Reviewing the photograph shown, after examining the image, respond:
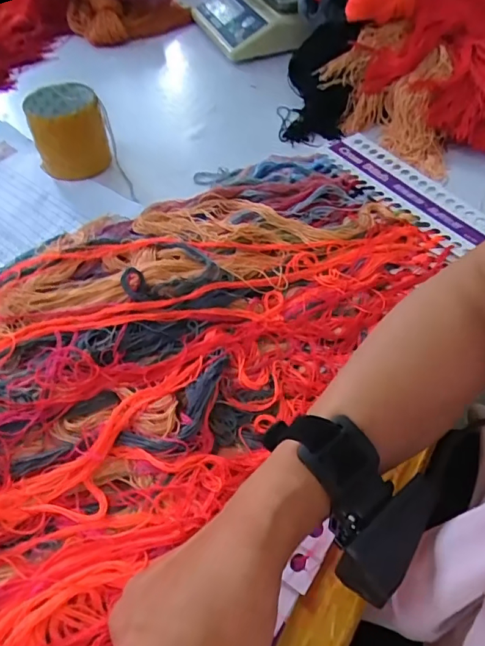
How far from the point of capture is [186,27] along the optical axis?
0.91 meters

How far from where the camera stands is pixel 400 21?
64.9cm

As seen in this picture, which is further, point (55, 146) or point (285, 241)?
point (55, 146)

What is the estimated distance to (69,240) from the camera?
481 mm

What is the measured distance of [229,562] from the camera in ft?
0.74

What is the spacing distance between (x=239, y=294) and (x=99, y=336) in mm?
126

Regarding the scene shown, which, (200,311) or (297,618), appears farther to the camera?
(200,311)

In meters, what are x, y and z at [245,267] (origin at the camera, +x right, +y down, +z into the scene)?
(0.003, -0.052, 0.448)

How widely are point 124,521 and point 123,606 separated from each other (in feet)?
0.24

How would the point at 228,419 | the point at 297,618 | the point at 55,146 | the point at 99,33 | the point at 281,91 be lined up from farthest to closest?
1. the point at 99,33
2. the point at 281,91
3. the point at 55,146
4. the point at 228,419
5. the point at 297,618

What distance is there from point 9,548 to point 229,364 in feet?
0.64

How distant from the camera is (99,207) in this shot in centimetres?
55.7

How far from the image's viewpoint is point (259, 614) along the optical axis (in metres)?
0.22

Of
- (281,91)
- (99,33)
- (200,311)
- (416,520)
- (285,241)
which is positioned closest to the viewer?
(416,520)

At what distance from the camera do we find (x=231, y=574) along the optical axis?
0.730ft

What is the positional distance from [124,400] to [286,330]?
14.8 centimetres

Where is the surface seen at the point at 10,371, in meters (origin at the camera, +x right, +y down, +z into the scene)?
(-0.183, 0.038, 0.374)

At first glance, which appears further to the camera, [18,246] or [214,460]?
[18,246]

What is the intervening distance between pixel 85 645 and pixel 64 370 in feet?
0.60

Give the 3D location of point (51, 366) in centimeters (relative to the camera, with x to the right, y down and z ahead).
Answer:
(-14.9, 3.4, 36.9)

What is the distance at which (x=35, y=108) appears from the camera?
0.59m

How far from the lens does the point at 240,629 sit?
0.22m

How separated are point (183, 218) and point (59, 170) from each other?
0.643ft
